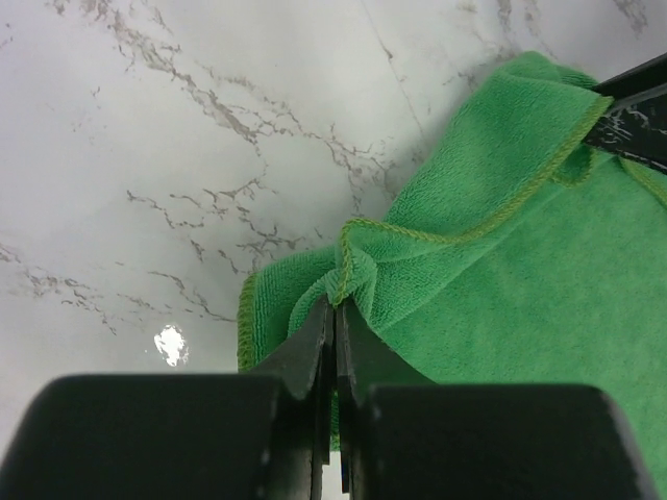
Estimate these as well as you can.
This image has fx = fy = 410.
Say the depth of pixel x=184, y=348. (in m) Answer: Its depth is about 0.174 m.
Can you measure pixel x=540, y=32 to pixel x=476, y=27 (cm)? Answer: It comes to 3.9 cm.
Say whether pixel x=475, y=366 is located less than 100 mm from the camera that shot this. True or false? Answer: False.
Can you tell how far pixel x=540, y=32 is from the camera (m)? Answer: The depth is 0.212 m.
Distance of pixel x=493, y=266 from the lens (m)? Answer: Roughly 0.208 m from the viewpoint.
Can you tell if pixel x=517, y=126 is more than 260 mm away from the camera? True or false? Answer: False.
